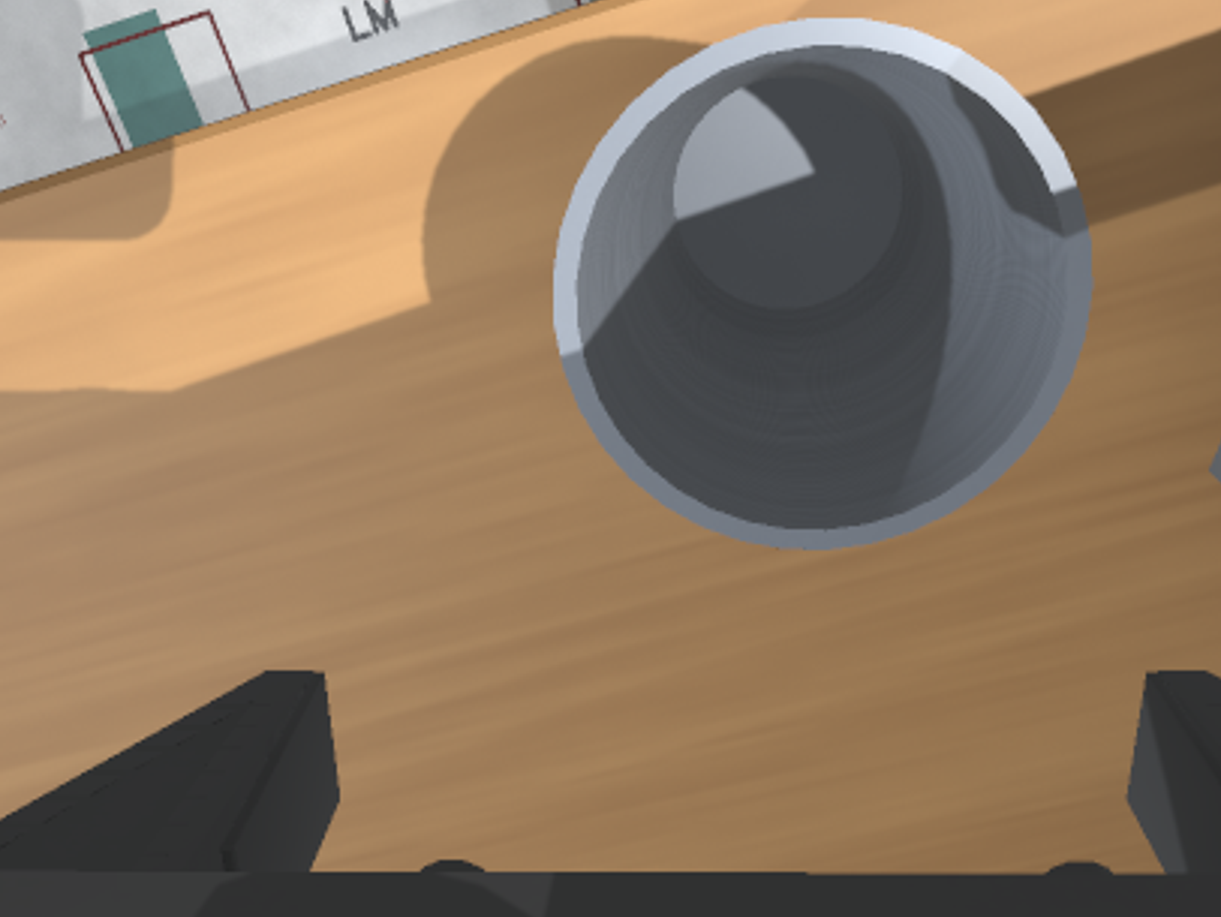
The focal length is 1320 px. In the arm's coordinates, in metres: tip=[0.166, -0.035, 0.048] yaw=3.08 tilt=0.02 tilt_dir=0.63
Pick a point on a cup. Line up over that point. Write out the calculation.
Cup: pixel (822, 284)
Going straight down, the gripper lands at: (725, 437)
Gap right in the image ≈ 0.018 m
Gap up in the image ≈ 0.009 m
Image right, in the arm's axes = (cos(yaw), sin(yaw)) = (cos(3.08), sin(3.08)) = (-0.998, 0.062)
Image up, in the arm's axes = (-sin(yaw), cos(yaw)) = (-0.062, -0.998)
Move = gap right × image right + gap up × image up = 0.018 × (-0.998, 0.062) + 0.009 × (-0.062, -0.998) = (-0.019, -0.008) m
New position = tip + move = (0.166, -0.035) + (-0.019, -0.008) = (0.147, -0.043) m
Length of the move = √((-0.019)² + (-0.008)²) = 0.021 m
Lined up before moving (within 0.02 m)? 0.021 ≥ 0.02, so no
